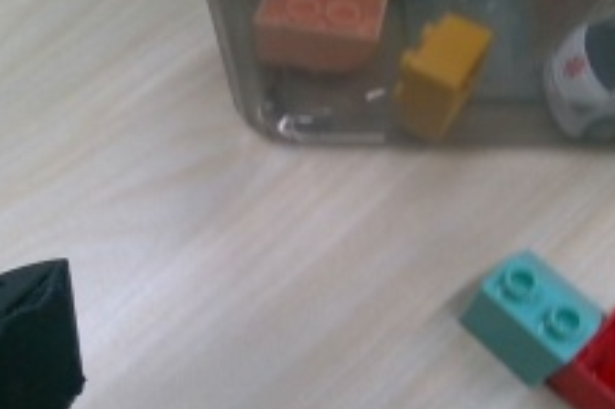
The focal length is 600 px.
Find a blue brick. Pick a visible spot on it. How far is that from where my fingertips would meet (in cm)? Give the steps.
Where the fingertips would meet: pixel (346, 295), depth ~ 11.4 cm
Blue brick: pixel (528, 317), depth ~ 17.3 cm
Forward = object depth - fingertip depth = 17.3 - 11.4 = 5.9 cm
Right of the fingertips ~ 5.8 cm
Down from the fingertips ~ 1.0 cm
Distance = sqrt(forward**2 + right**2 + down**2) = sqrt(5.9**2 + 5.8**2 + 1.0**2) = 8.3 cm
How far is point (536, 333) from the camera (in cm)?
17.1
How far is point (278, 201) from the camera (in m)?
0.23
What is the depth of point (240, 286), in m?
0.21
